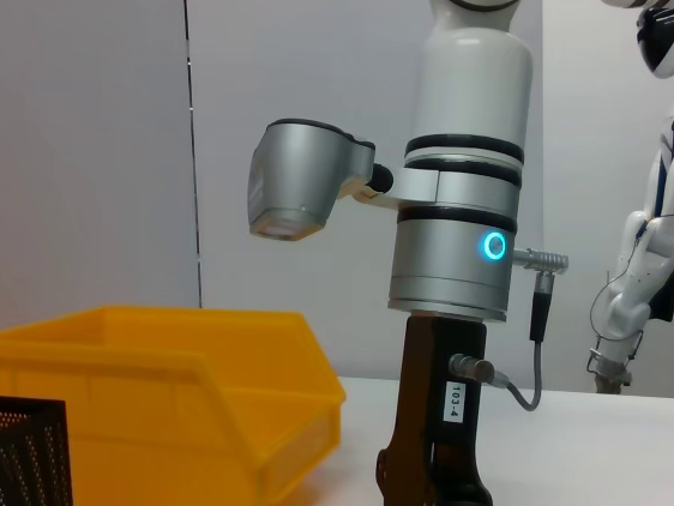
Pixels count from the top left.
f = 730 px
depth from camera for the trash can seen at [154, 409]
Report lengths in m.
That's 0.44 m.
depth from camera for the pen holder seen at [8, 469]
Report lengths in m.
Roughly 0.33 m from the viewpoint.
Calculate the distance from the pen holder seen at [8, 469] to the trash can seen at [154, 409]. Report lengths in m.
I get 0.11 m.
